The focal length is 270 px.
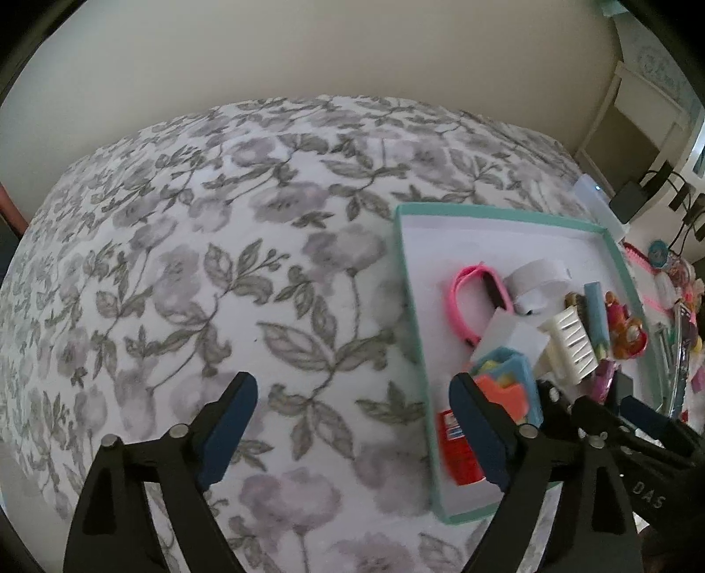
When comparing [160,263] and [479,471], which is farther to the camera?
[160,263]

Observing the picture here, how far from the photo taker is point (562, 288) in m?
0.176

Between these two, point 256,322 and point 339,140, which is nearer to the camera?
point 256,322

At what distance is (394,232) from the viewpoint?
23.1 cm

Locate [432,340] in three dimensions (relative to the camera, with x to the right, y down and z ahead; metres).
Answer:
(0.058, 0.027, 0.187)

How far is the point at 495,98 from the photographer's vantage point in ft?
1.145

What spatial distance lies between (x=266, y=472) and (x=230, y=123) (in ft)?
1.509

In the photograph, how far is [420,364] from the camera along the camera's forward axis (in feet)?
0.537

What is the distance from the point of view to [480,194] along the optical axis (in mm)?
261

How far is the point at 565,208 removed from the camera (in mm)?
266

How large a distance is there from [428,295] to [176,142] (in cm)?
45.1

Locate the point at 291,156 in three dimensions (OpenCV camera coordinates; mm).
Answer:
(-71, -172, 279)

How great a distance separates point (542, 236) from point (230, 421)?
31.5cm

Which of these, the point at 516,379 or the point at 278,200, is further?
the point at 278,200

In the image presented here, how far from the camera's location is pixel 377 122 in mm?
319

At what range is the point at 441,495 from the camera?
4.67 inches

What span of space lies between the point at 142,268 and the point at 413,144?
32.9 cm

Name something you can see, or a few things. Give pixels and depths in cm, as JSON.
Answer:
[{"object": "floral bedspread", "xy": [212, 273], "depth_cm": 21.1}]
